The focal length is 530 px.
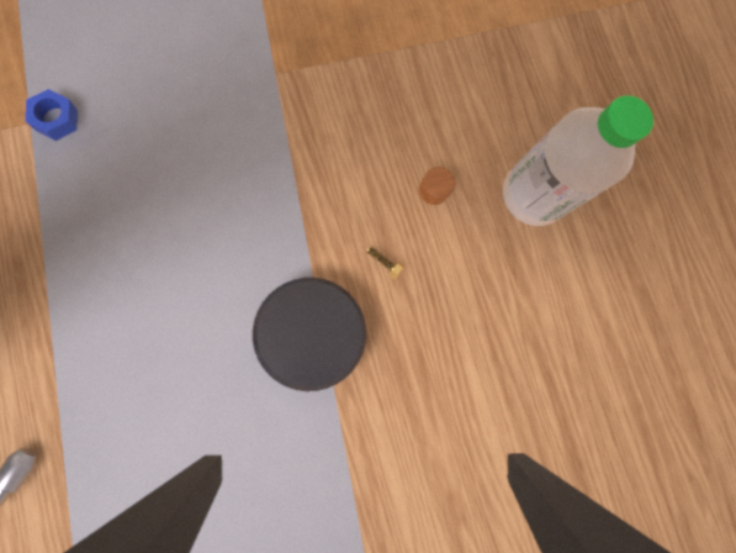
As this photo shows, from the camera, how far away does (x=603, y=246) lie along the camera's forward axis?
47.2 centimetres

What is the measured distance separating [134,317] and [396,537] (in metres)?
0.262

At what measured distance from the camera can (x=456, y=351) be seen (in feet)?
1.441

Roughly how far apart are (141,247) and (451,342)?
262 mm

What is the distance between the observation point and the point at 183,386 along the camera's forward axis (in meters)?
0.408

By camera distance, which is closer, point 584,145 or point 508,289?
point 584,145

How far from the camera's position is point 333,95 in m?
0.469

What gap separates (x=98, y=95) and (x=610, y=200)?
45.3 centimetres

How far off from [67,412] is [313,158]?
0.276m

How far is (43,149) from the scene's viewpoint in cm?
42.9

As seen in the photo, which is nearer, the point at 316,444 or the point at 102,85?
the point at 316,444

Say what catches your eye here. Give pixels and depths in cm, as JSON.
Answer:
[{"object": "bottle", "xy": [577, 161], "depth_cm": 36.4}, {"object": "cylinder", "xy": [437, 185], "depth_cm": 44.0}, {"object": "bolt", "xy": [386, 263], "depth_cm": 43.7}, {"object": "can", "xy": [308, 333], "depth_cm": 39.2}, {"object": "plug", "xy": [11, 475], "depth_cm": 36.7}, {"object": "nut", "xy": [47, 104], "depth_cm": 42.7}]

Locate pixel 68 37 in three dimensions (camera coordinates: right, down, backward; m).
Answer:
(-0.254, -0.202, -0.449)

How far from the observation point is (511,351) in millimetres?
445

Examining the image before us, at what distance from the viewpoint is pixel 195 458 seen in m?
0.400

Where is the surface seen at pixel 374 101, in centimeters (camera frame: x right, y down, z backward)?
(0.6, -15.5, -47.2)

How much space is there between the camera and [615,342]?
1.499ft

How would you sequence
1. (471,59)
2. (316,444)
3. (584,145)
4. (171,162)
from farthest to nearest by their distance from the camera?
(471,59) > (171,162) > (316,444) > (584,145)
